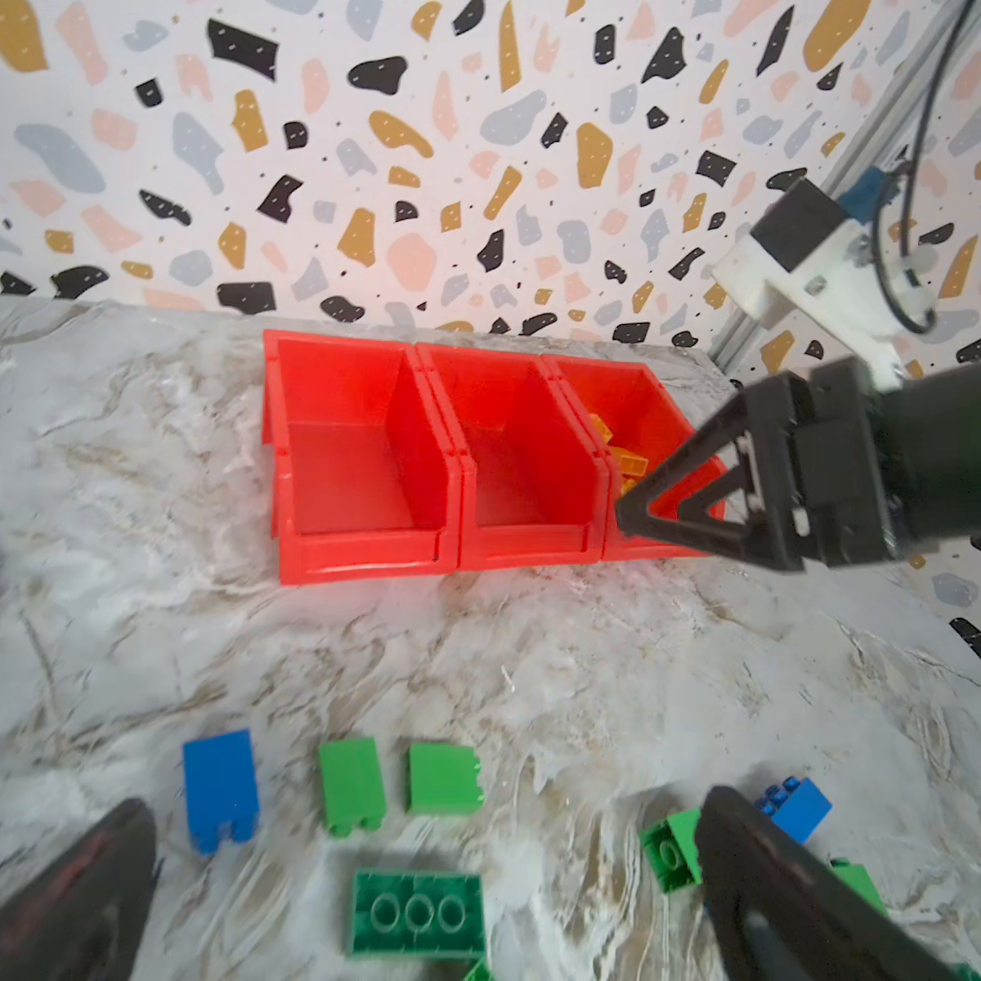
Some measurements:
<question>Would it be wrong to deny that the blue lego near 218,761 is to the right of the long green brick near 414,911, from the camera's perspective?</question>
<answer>no</answer>
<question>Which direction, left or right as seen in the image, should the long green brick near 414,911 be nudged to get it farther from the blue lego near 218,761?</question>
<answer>right</answer>
